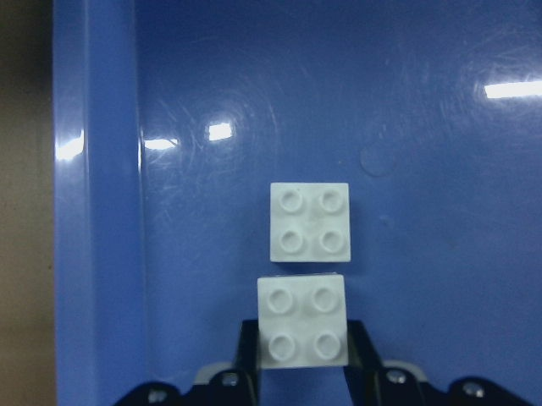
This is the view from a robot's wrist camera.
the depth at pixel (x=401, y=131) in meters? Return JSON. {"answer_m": 0.182}
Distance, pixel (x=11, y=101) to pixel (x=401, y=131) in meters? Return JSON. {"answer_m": 0.184}
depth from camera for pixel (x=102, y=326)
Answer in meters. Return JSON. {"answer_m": 0.149}
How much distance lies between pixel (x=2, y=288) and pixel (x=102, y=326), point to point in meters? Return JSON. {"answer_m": 0.058}
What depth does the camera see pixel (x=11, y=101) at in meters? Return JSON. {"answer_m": 0.184}
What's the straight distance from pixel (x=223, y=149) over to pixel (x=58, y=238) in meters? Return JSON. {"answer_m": 0.077}
